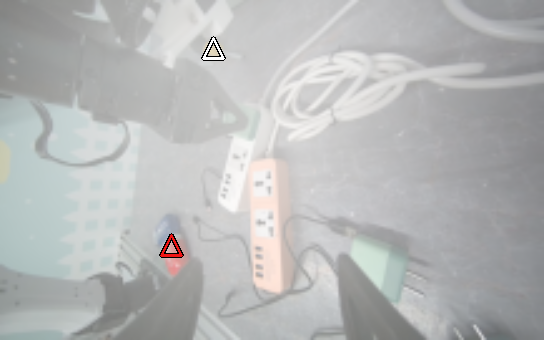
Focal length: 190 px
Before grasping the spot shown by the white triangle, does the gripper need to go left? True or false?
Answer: True
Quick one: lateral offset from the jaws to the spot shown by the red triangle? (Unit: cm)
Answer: 20.5 left
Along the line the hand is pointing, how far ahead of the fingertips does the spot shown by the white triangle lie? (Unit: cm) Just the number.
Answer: 36.3
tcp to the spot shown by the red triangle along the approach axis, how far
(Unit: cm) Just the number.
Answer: 22.1
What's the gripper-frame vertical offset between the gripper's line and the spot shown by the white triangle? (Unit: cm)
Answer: 11.1 up
